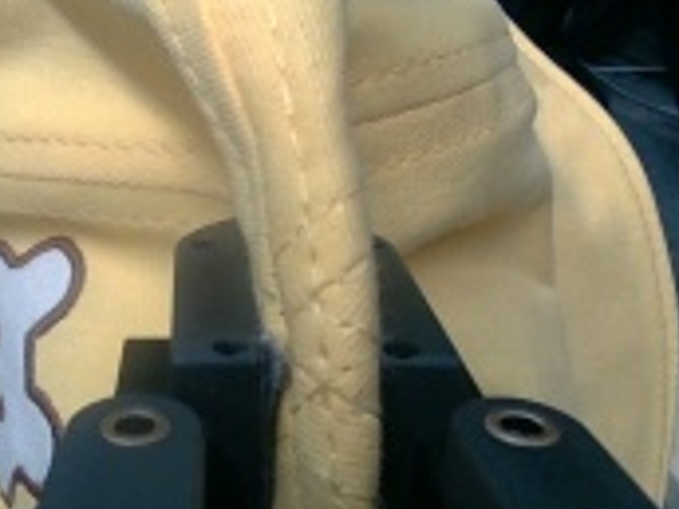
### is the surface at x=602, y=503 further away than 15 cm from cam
No

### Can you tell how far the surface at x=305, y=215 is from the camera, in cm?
Approximately 8.4 cm.

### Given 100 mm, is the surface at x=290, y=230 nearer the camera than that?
Yes

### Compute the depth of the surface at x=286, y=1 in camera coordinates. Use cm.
8.5 cm, roughly.

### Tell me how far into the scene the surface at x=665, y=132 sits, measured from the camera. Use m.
Roughly 1.872 m.

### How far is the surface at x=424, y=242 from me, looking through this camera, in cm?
It's about 14.0 cm away.

